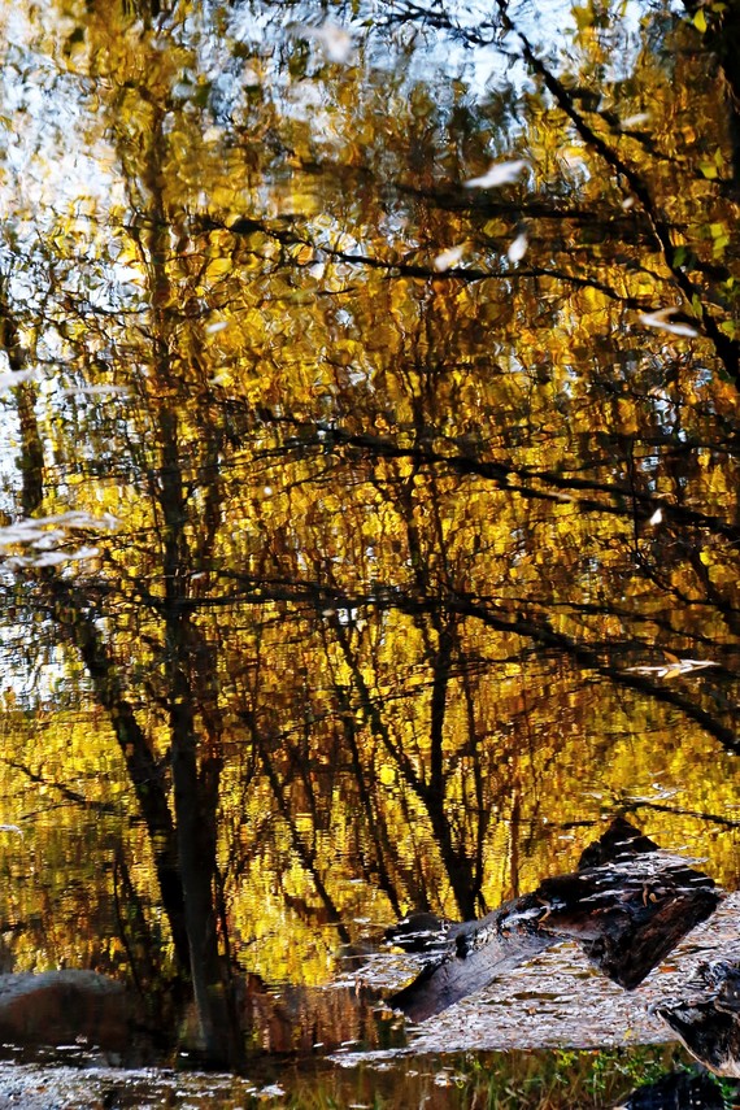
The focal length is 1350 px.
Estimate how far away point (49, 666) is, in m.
3.92
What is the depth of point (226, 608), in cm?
391.4
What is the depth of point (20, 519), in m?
3.97
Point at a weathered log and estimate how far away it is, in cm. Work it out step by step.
Location: (580, 909)
Edges: (388, 1000), (705, 875)
Size in the image = sqrt((705 - 388)^2 + (1000 - 875)^2) = 341 px
Real size ≈ 95.0 cm
Distance = focal length * real size / size in the image = 1350 * 95.0 / 341 = 376.1 cm
